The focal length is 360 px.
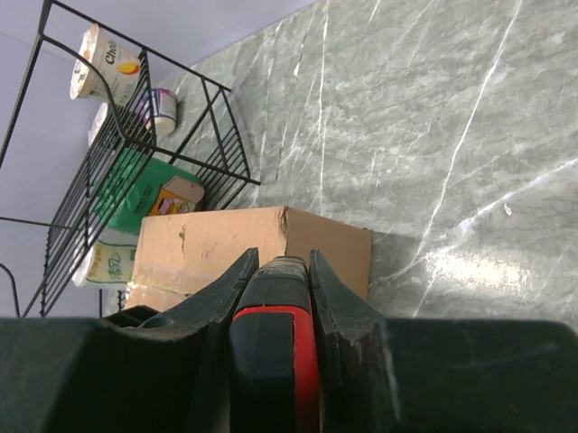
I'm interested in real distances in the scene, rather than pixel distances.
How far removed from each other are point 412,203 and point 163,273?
26.0 centimetres

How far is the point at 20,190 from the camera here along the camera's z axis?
0.693 m

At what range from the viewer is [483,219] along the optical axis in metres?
0.255

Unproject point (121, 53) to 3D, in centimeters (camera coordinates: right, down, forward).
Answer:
(-21.2, -19.5, 42.6)

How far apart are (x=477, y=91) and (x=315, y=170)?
171 mm

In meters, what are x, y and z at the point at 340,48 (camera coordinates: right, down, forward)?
(0.051, -0.188, 0.398)

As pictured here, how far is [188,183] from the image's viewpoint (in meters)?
0.503

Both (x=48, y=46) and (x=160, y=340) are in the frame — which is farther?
(x=48, y=46)

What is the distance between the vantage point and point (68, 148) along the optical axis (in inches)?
29.33

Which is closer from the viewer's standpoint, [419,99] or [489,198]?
[489,198]

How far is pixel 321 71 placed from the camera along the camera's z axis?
41.4 cm

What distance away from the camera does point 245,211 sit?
0.937 ft

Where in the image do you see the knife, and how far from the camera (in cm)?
(271, 361), 6.8 cm

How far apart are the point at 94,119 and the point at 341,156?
65.9 cm

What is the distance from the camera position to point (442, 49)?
306mm

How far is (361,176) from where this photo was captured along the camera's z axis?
341 millimetres

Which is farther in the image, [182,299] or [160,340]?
[182,299]

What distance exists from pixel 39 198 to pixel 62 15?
0.350 metres

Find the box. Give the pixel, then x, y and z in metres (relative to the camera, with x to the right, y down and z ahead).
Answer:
(217, 239), at (-0.069, 0.022, 0.309)
